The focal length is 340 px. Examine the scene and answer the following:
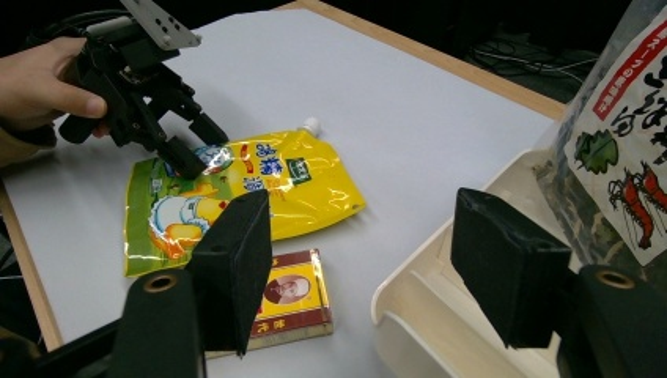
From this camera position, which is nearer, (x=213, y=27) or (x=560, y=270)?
(x=560, y=270)

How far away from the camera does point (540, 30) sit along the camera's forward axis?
1891mm

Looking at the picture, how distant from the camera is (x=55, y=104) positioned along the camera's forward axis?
0.29 metres

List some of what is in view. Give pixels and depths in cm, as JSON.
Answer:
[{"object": "bag", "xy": [622, 158], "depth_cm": 19.4}, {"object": "box", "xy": [291, 303], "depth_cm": 23.6}, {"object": "tray", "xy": [425, 300], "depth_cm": 24.1}]

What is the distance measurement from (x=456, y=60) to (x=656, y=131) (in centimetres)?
39.7

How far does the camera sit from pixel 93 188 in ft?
1.11

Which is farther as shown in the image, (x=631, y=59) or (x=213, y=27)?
(x=213, y=27)

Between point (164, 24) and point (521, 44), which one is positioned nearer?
point (164, 24)

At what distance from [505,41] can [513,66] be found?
0.27m

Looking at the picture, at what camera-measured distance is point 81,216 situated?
0.32 metres

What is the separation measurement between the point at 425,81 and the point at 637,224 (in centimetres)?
32.7

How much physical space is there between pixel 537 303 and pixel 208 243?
69 millimetres

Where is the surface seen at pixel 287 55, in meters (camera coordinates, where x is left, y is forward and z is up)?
(0.069, 0.512, 0.200)

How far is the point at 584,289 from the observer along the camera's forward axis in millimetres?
63

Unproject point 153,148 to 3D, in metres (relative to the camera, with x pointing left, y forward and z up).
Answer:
(0.157, 0.297, 0.035)

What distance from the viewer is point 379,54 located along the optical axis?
20.14 inches

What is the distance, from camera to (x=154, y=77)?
12.65 inches

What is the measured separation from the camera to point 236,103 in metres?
0.43
